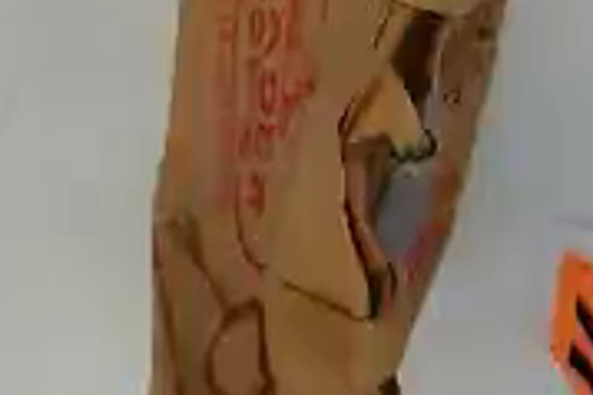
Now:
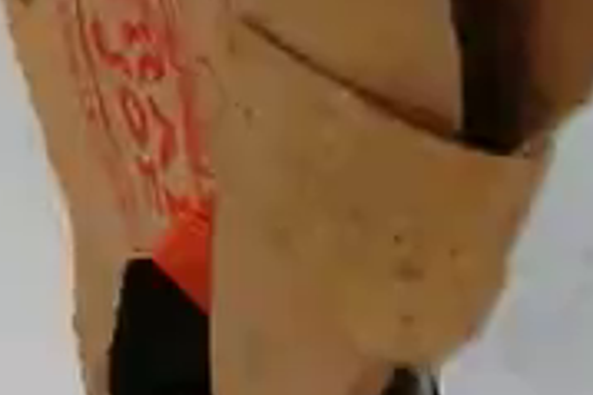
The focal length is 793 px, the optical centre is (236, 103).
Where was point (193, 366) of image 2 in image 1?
moved
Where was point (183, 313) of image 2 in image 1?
moved
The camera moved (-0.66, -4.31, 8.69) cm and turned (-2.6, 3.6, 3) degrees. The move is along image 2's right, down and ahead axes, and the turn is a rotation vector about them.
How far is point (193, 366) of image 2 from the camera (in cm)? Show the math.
Same point in image 1: it moved, so can't triangulate
Depth by eye ≈ 13.4 cm
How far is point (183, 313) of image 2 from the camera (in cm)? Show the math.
Same point in image 1: it moved, so can't triangulate
Depth by eye ≈ 14.1 cm
